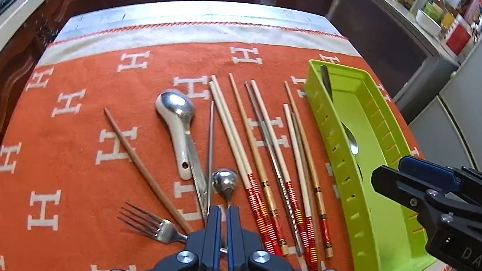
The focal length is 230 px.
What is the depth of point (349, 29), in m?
0.782
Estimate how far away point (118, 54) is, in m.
0.310
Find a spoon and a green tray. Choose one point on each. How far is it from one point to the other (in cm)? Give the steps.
Spoon: pixel (225, 179), depth ≈ 22.5 cm
Green tray: pixel (386, 237), depth ≈ 20.8 cm
Difference in the image plane ≈ 21.1 cm
Depth difference = 22.5 - 20.8 = 1.7 cm
Distance = sqrt(difference in the image plane^2 + depth difference^2) = sqrt(21.1^2 + 1.7^2) = 21.2 cm
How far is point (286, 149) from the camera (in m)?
0.256
